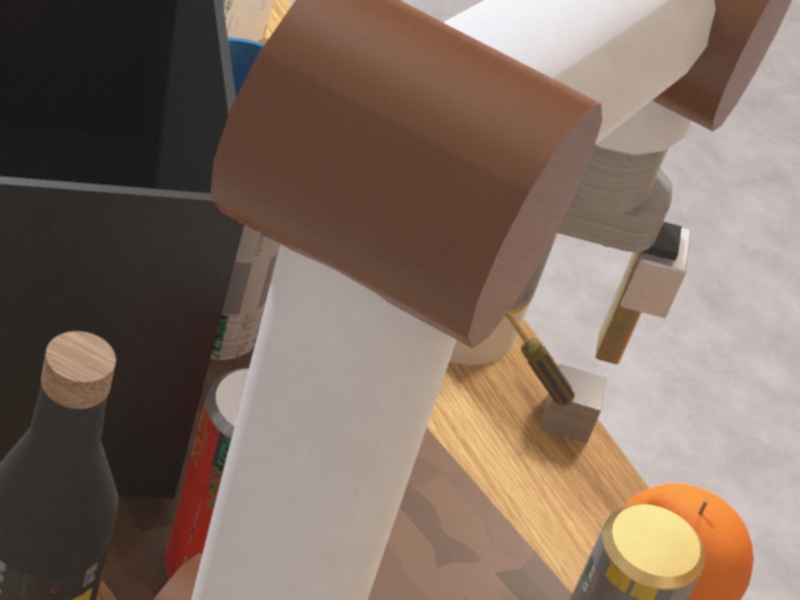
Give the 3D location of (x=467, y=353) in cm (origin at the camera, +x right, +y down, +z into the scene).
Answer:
(4.0, 3.2, 137.5)

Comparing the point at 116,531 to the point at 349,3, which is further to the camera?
the point at 116,531

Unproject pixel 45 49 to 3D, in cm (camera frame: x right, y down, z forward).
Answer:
(-21.5, -15.2, 139.5)

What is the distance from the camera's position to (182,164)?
4.182 feet

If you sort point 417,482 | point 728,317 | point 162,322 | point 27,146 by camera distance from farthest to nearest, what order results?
point 728,317 > point 27,146 > point 417,482 > point 162,322

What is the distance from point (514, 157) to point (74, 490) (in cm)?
38.1

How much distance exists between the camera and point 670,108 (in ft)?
3.367

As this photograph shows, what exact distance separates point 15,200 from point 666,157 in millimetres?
1669

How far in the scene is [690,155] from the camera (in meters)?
2.687

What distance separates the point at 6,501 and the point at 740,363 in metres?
1.514

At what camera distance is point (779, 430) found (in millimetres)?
2389

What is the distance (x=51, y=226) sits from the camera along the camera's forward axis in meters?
1.098

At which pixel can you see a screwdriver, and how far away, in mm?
[544,367], 1228 mm

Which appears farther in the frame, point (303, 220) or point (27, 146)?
point (27, 146)

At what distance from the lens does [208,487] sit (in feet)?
3.762

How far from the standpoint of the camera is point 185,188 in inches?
49.59

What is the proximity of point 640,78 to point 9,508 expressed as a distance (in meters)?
0.353

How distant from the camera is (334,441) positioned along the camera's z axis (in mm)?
816
